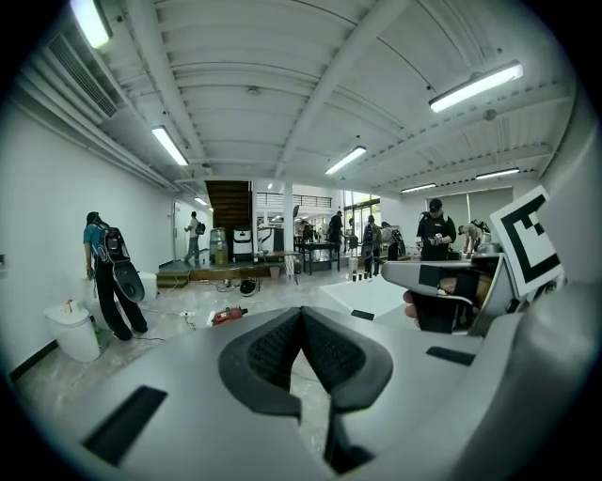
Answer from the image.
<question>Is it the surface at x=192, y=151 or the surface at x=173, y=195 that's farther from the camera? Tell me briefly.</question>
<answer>The surface at x=173, y=195 is the more distant one.</answer>
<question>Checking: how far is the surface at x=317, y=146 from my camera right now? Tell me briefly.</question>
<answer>2.37 m.</answer>
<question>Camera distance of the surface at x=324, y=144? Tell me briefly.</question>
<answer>The surface at x=324, y=144 sits about 2.31 m away.</answer>
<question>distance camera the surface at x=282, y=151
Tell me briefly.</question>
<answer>Maybe 2.53 m.</answer>
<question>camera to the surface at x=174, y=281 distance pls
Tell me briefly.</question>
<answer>Somewhere near 2.54 m.</answer>
